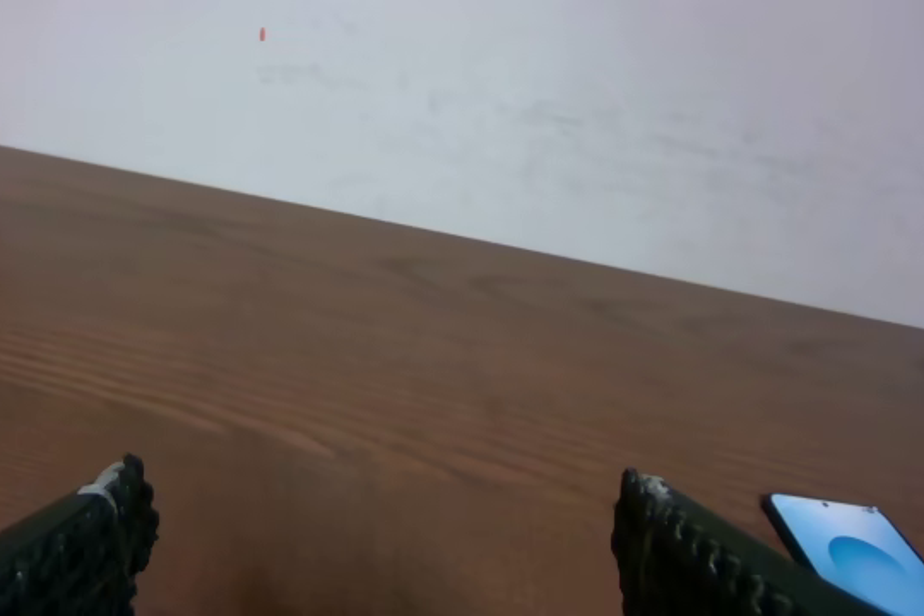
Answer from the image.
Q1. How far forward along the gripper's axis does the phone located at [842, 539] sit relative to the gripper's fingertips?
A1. 0.154m.

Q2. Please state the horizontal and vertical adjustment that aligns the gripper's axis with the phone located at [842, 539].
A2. Right 0.259m, down 0.185m.

